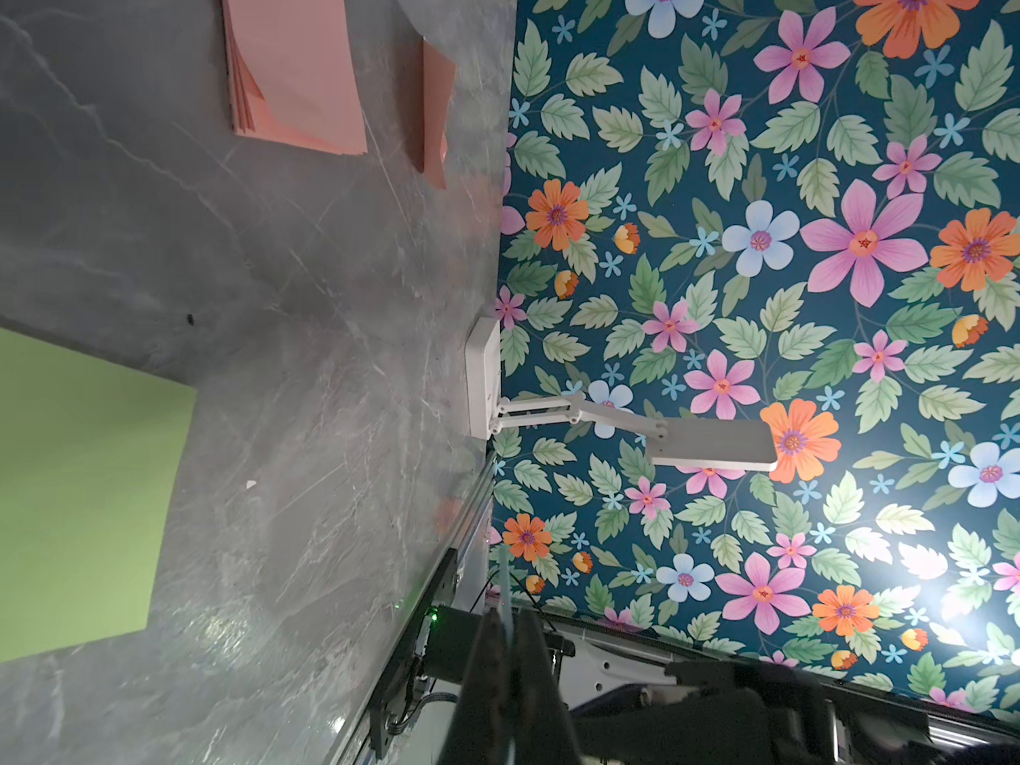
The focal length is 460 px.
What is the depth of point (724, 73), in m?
0.548
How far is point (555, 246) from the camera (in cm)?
65.6
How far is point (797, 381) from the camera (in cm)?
63.7
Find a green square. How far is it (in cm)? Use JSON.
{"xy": [34, 438], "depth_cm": 12.4}
